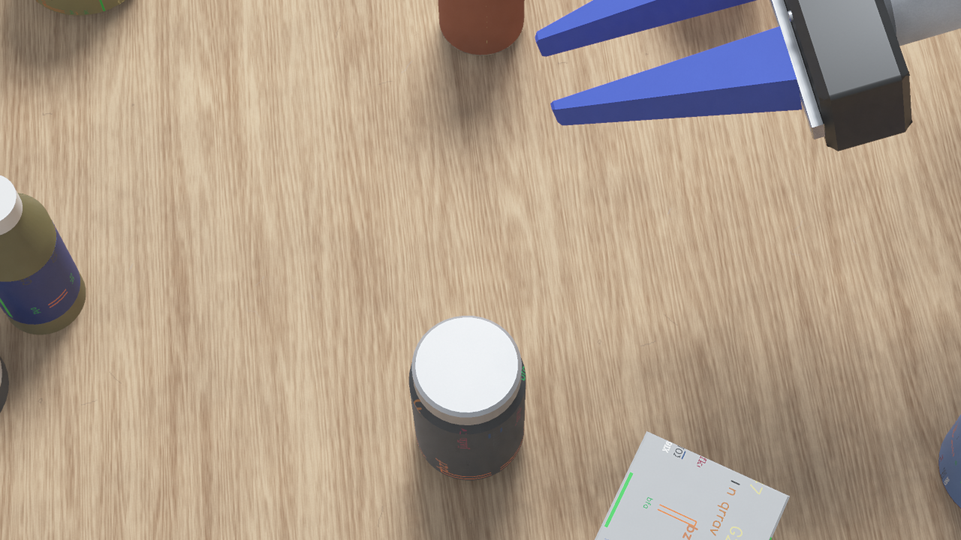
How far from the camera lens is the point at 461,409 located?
2.735ft

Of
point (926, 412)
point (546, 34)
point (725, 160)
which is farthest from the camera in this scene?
point (725, 160)

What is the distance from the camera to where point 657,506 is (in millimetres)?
617

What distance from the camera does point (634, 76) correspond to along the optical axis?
2.515 ft

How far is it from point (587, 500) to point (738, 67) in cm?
27.8

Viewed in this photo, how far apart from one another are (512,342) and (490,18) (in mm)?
240

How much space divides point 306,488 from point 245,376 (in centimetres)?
7.6

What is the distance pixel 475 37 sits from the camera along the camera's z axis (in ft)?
3.338

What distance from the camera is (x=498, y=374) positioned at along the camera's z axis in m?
0.841

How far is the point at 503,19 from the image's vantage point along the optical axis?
3.302 feet

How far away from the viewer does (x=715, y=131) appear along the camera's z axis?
1015 mm

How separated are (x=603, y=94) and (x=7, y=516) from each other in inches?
16.11

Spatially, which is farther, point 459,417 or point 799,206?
point 799,206

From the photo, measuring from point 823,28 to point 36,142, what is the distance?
0.507 m

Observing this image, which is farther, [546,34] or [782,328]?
[782,328]

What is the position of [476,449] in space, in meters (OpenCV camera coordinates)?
(-0.002, 0.093, 0.871)

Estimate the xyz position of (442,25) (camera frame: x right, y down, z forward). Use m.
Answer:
(-0.023, -0.151, 1.033)

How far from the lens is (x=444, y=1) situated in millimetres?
1002

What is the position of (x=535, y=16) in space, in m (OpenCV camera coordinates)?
(0.035, -0.159, 1.052)

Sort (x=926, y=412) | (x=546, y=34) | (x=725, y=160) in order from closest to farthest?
1. (x=546, y=34)
2. (x=926, y=412)
3. (x=725, y=160)

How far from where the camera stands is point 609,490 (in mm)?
919

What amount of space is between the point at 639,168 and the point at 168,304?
29.0 cm
